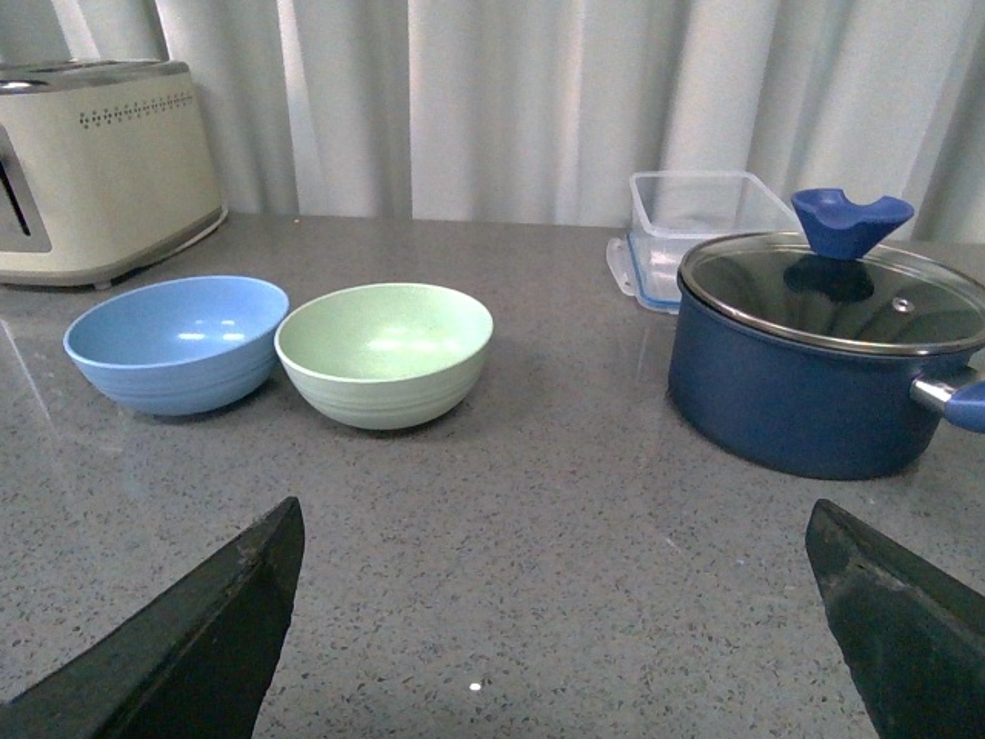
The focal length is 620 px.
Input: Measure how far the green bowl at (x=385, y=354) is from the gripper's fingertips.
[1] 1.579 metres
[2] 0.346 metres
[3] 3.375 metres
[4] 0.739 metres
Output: 2
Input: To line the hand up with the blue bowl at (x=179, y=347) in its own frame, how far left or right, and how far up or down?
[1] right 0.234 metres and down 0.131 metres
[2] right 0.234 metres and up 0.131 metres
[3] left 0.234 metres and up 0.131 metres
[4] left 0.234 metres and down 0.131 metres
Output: 4
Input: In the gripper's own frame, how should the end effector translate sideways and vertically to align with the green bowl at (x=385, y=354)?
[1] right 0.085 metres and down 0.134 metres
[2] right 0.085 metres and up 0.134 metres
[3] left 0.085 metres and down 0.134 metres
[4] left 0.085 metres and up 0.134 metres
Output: 3
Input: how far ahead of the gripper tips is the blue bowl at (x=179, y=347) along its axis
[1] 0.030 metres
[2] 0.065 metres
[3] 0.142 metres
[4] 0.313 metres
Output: 4
